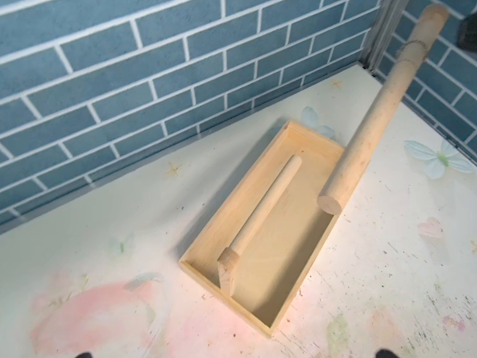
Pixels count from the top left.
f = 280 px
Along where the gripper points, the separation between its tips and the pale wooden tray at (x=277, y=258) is 269 mm.
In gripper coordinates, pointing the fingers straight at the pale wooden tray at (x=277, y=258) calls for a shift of 65 mm to the right and 177 mm down.
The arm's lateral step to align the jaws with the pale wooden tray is 65 mm to the right.
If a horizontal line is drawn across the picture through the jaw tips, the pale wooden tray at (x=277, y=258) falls above it.
